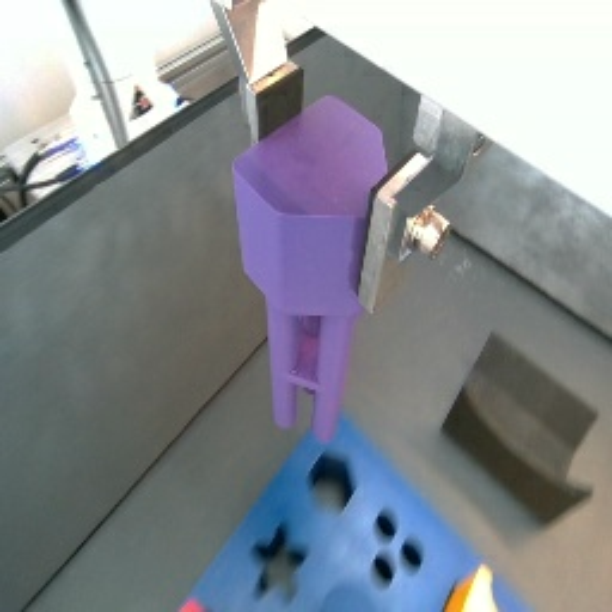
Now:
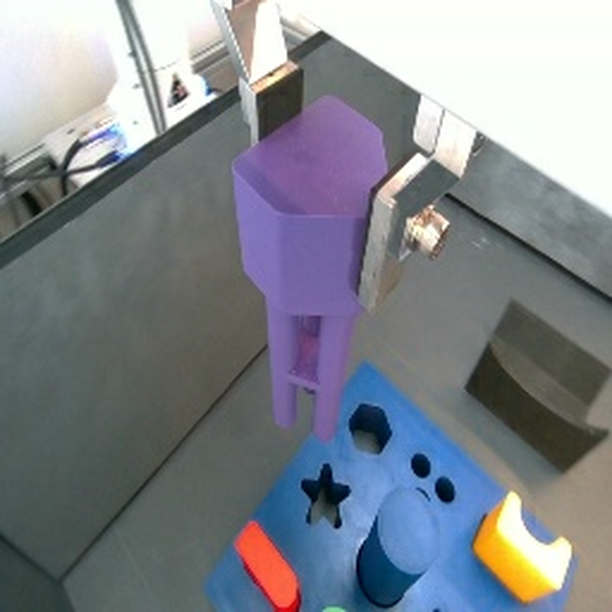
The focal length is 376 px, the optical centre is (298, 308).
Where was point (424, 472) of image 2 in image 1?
[390, 530]
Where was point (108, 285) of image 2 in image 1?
[45, 323]
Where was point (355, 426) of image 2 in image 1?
[319, 474]
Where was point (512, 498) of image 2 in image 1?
[483, 575]
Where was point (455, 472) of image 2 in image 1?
[425, 531]
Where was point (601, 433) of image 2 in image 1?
[582, 494]
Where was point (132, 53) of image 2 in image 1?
[87, 63]
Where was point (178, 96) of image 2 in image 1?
[140, 108]
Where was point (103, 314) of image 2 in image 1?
[39, 355]
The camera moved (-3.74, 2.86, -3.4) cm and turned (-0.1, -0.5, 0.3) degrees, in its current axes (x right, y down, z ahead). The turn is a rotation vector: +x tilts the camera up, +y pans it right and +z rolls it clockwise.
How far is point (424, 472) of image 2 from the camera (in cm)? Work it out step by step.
Same point in image 1: (390, 530)
Lens distortion: small, but non-square pixels can throw off triangulation
Depth by eye ≈ 37.5 cm
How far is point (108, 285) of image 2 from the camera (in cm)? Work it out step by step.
Same point in image 1: (45, 323)
Lens distortion: small
Without the rotation = (45, 323) rotated by (0.1, 0.5, -0.3) degrees = (50, 324)
Shift in x = 50 - 108 = -58 px
Pixels from centre = 50 - 298 = -248 px
Depth = (focal length · move right - pixels from centre · move ahead) / shift = (376 · (-3.74) - (-248) · (-3.4)) / (-58) = (-1406.24 - 843.2) / (-58) = -2249.44 / (-58) = 38.8 cm
